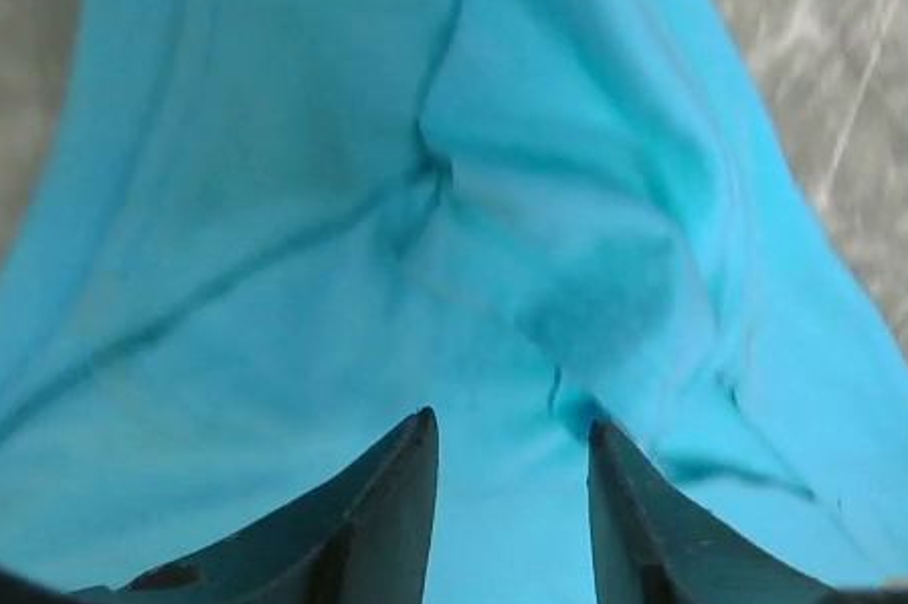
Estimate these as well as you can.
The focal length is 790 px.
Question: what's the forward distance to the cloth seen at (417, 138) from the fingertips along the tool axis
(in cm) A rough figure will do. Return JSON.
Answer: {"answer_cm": 8}

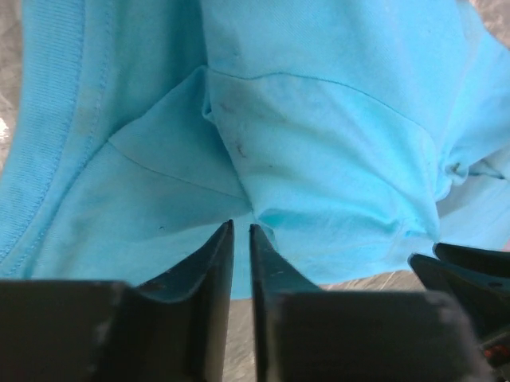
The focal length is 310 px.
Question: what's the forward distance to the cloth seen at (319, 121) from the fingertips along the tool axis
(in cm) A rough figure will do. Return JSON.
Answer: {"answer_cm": 4}

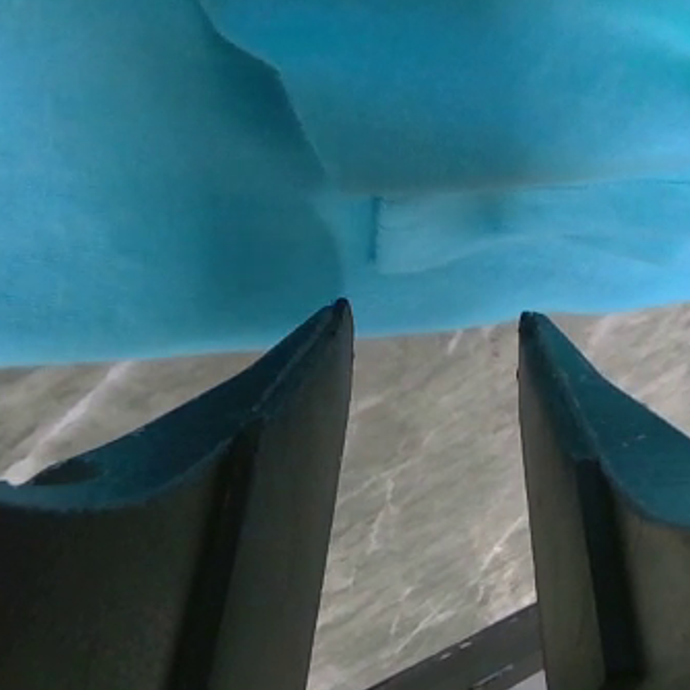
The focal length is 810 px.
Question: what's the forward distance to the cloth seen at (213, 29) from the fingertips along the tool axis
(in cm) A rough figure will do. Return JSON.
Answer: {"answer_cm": 1}

